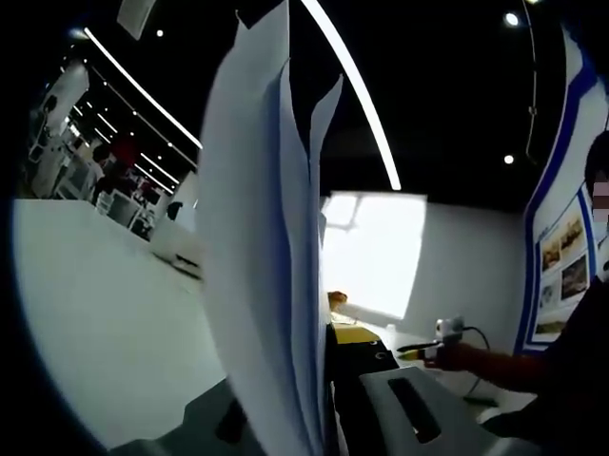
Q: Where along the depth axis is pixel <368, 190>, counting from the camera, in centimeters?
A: ~323.6 centimeters.
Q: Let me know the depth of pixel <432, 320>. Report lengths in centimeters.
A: ~189.0 centimeters.
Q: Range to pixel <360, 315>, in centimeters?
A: ~236.5 centimeters.
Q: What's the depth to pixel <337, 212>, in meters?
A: ~3.361 meters.
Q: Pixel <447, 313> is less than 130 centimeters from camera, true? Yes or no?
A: No.
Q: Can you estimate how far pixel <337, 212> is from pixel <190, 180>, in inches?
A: ~164.6 inches.
